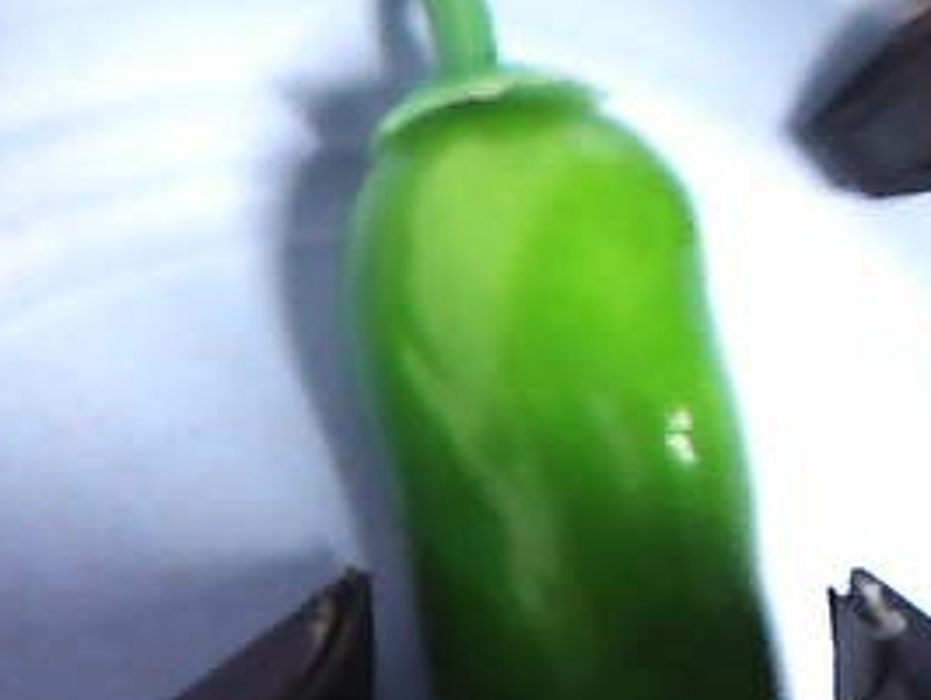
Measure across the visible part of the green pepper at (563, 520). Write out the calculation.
True size ≈ 3.0 cm
Edges: (410, 550), (747, 486)
Apparent size = √((747 − 410)² + (550 − 486)²) = 343 px
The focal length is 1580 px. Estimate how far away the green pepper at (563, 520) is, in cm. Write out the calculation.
Depth = focal length × true size ÷ apparent size = 1580 × 3.0 ÷ 343 = 13.8 cm
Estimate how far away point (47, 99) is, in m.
0.156
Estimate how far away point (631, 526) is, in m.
0.133
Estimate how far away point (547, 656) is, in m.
0.133
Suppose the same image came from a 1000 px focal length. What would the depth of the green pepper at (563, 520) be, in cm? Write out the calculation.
Depth = focal length × true size ÷ apparent size = 1000 × 3.0 ÷ 343 = 8.7 cm
